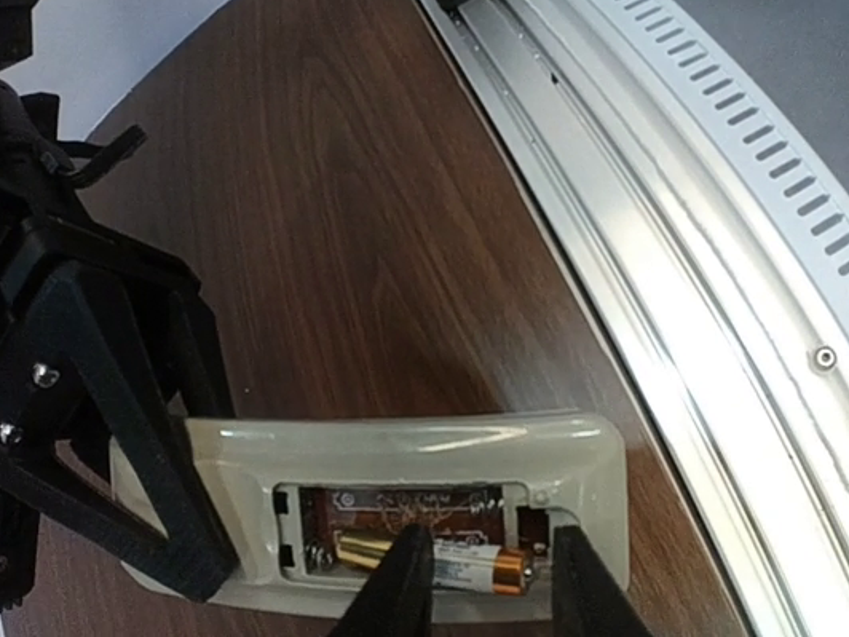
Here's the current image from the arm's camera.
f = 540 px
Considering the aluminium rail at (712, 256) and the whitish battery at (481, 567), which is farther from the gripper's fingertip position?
aluminium rail
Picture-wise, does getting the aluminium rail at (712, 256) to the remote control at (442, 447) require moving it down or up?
down
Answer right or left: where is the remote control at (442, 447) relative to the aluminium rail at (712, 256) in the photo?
left
